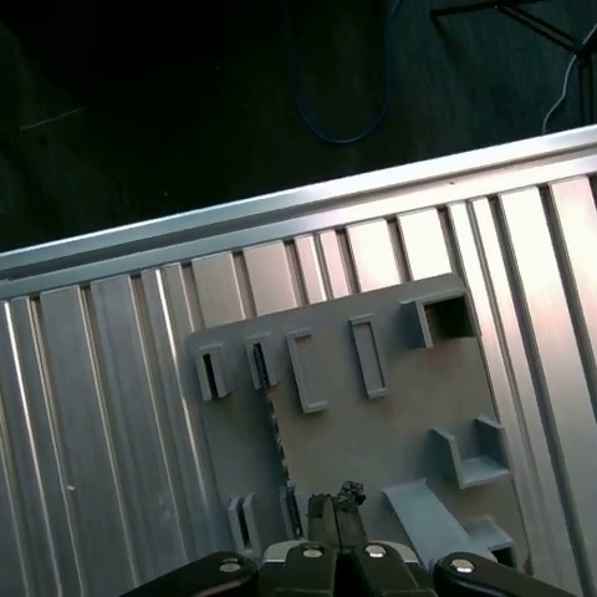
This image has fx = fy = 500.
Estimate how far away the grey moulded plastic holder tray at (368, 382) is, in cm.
36.3
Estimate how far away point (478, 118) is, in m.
1.181
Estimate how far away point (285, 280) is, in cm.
36.9
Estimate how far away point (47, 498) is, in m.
0.363
